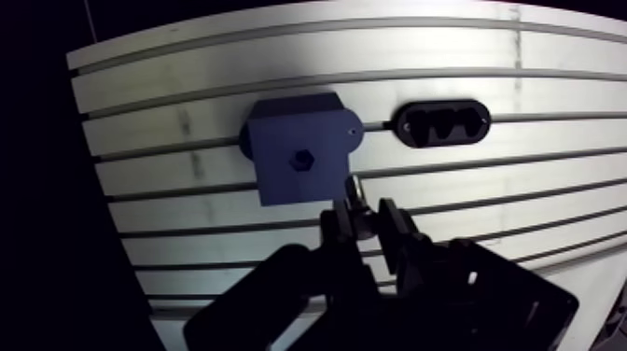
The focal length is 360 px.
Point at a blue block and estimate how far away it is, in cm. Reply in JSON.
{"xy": [279, 175], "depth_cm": 28.4}
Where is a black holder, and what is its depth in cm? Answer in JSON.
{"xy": [442, 122], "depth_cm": 30.8}
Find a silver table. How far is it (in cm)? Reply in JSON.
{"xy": [522, 57], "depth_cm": 30.5}
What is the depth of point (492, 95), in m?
0.32
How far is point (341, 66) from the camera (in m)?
0.32
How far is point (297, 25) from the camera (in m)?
0.31
